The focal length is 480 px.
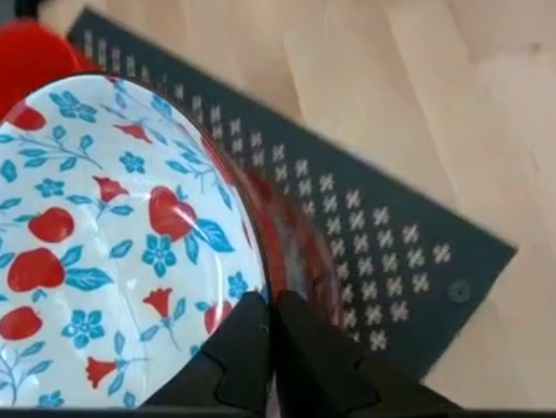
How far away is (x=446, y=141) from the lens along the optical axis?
1.335 ft

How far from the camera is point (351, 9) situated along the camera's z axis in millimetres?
473

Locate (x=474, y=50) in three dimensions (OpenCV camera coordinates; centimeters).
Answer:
(16.3, -13.2, 42.3)

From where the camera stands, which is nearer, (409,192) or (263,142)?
(409,192)

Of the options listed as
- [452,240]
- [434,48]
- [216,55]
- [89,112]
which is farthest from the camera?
[216,55]

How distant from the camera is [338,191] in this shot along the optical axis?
0.839 ft

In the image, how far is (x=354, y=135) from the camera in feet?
1.422

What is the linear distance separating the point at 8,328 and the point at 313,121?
345 mm

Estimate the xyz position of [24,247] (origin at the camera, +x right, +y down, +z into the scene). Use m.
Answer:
(-0.088, 0.013, 0.156)

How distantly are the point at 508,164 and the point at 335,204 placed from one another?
0.655 feet

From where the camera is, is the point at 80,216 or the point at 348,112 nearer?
the point at 80,216

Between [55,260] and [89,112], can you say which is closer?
[89,112]

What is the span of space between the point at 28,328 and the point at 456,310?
0.587 ft

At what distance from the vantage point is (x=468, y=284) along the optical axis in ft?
0.738

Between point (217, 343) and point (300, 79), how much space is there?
0.421 m

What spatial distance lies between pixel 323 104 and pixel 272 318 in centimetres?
38.2

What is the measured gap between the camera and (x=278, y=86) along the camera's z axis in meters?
0.473

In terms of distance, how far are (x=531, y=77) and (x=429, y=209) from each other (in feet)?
0.760

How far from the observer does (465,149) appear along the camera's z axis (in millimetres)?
400

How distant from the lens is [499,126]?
39.7 centimetres

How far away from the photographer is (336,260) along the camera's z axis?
0.245 m

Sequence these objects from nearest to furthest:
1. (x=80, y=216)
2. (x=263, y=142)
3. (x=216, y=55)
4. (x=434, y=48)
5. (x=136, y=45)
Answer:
(x=80, y=216) < (x=263, y=142) < (x=136, y=45) < (x=434, y=48) < (x=216, y=55)

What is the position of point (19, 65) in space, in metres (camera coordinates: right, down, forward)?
(-0.166, -0.092, 0.294)
